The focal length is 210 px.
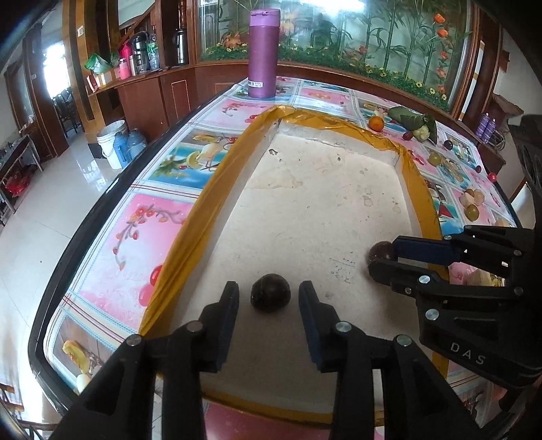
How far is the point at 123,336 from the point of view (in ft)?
0.363

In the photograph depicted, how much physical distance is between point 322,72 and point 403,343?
1.303m

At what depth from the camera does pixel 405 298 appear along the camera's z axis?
137mm

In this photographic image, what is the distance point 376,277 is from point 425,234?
0.077 m

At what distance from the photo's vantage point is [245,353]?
115 mm

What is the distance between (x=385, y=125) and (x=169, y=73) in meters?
1.286

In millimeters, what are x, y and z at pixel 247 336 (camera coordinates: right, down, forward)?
(-13, 66, 121)

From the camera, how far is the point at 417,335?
4.65 inches

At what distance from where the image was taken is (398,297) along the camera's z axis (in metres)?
0.139

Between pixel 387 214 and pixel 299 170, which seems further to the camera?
pixel 299 170

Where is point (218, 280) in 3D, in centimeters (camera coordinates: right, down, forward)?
(-3.5, 3.4, 14.2)

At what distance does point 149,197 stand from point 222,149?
4.36 inches

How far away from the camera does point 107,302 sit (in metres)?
0.124

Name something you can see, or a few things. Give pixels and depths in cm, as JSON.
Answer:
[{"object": "purple flask", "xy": [263, 54], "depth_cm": 30.6}, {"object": "tray", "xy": [217, 217], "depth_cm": 15.3}, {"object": "dark round fruit", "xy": [270, 297], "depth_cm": 11.9}]

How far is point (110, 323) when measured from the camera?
0.115 meters

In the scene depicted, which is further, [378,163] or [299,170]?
[378,163]

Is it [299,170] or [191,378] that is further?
[299,170]

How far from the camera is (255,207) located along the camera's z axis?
0.604 ft
